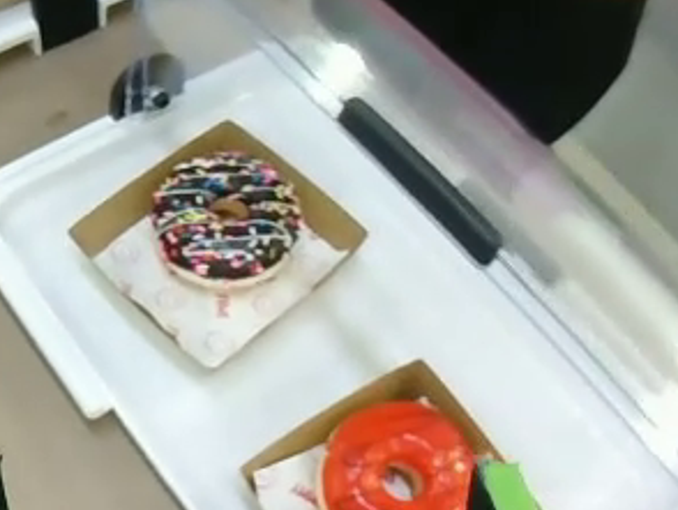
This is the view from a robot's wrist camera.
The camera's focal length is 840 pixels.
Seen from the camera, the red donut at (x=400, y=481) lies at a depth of forty-six centimetres.
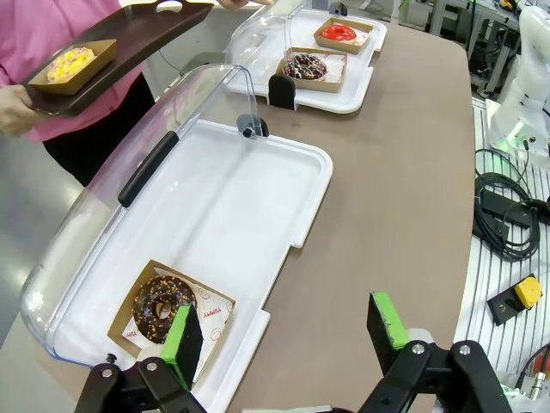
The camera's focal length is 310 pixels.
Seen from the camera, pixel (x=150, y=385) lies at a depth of eight centimetres.
